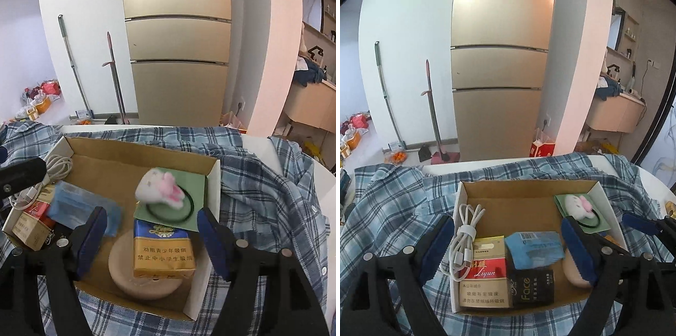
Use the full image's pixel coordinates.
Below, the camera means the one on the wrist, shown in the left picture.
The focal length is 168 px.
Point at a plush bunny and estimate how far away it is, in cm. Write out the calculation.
Location: (160, 190)
Edges: (138, 184), (183, 192)
Span in pixels = √((183 - 138)² + (192 - 184)²) = 46 px
Real span ≈ 4.9 cm
Depth = focal length × real span / span in pixels = 168 × 4.9 / 46 = 17.9 cm
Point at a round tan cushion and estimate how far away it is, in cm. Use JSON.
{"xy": [123, 278], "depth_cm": 13.6}
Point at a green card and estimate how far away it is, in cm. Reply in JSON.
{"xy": [194, 185], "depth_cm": 20.2}
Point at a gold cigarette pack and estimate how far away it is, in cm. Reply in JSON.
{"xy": [163, 250], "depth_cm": 13.2}
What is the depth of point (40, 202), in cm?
17.3
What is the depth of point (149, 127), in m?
0.315
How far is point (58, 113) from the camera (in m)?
1.941
